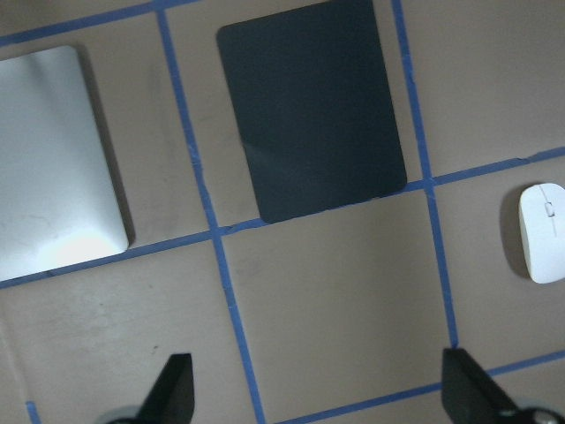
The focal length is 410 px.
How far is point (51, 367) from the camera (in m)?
0.450
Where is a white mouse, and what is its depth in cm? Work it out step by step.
Location: (542, 200)
Opposite edges: (542, 184), (542, 283)
Apparent size = 283 - 184 = 99 px
True size ≈ 11.3 cm
Depth = focal length × true size / apparent size = 410 × 11.3 / 99 = 46.8 cm
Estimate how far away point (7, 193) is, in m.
0.417
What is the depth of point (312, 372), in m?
0.471
